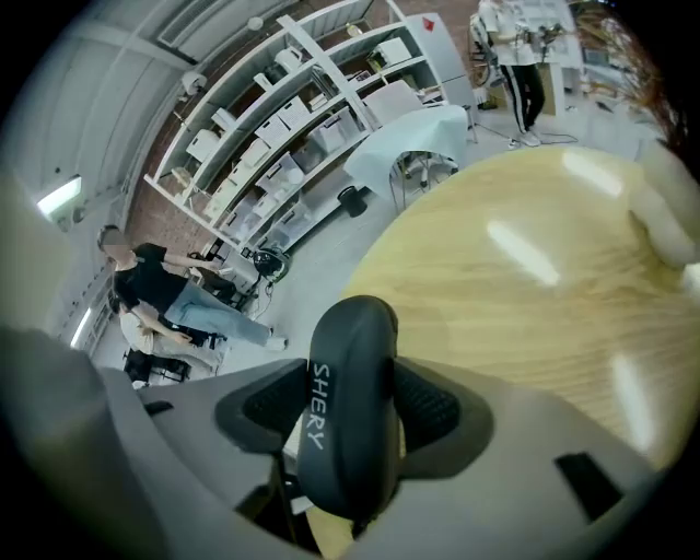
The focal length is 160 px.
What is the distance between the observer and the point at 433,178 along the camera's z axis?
1.276m

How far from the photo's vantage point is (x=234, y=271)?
2032 mm

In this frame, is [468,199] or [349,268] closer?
[468,199]

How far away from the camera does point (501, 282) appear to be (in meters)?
0.109

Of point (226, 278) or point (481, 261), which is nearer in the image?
point (481, 261)

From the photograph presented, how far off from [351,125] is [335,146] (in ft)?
0.820

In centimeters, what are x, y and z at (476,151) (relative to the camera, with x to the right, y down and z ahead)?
(127.8, -123.3, 118.1)

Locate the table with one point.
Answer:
[525,306]

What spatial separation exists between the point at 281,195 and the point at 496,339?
5.816 ft

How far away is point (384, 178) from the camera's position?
26.44 inches

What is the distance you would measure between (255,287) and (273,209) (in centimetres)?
122.9

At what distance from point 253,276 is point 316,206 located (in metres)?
1.364

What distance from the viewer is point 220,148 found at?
3.461 feet

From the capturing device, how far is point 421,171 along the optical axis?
139.8 cm

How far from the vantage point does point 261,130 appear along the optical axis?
3.527 feet

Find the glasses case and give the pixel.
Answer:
(349, 362)

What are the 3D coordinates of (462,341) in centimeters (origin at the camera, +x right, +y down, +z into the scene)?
(8.7, 5.2, 10.8)

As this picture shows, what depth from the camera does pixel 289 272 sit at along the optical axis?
72.83 inches

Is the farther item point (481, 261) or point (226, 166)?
point (226, 166)
